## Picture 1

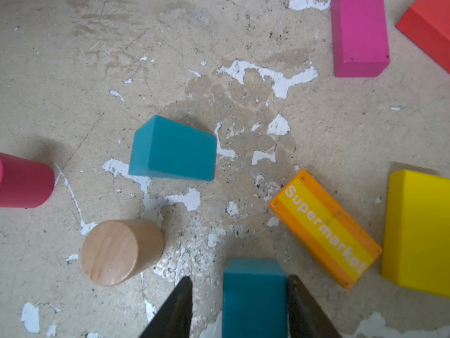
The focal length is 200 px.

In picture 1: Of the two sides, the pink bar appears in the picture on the right.
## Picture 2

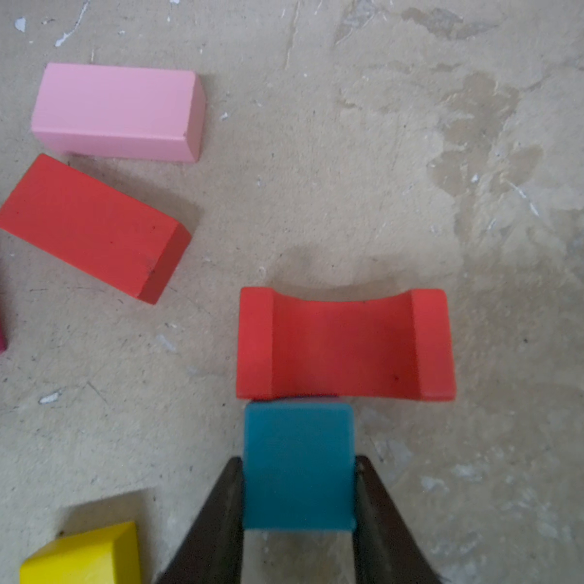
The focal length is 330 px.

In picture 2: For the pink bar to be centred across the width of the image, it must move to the right.
